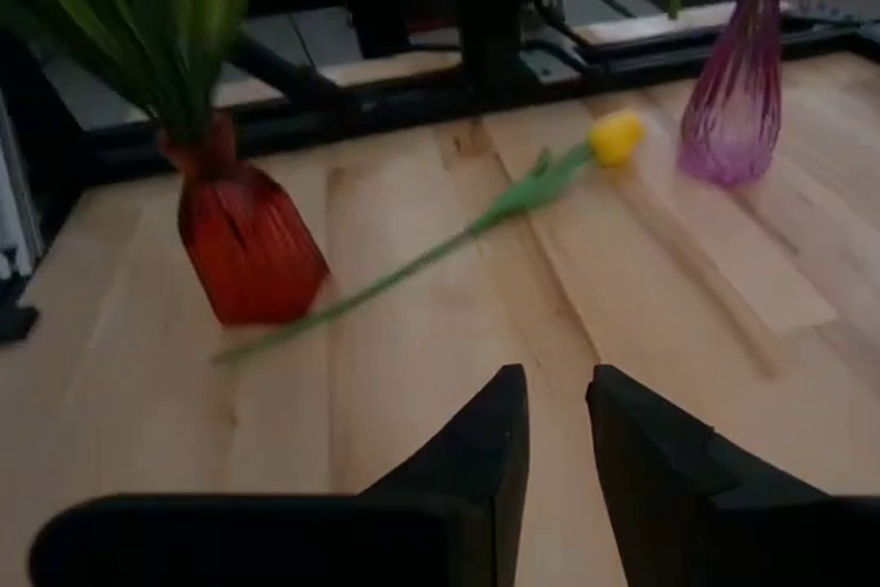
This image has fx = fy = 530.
Check whether the width of the yellow tulip at (x=618, y=131) is under 3 inches.
Answer: Yes
Identify whichever of the small red vase at (x=253, y=251) and the yellow tulip at (x=618, y=131) lies farther from the camera.
Answer: yellow tulip
